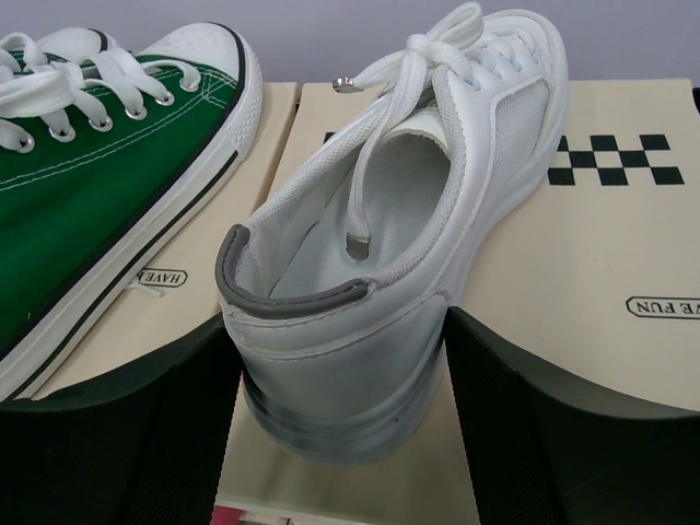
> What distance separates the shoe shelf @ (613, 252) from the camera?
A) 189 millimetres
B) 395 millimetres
A)
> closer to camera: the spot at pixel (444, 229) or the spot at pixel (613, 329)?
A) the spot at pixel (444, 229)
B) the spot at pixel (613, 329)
A)
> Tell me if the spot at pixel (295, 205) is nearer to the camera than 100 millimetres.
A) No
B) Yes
A)
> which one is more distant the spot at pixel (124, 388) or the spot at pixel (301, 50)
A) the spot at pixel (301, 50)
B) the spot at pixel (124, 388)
A)
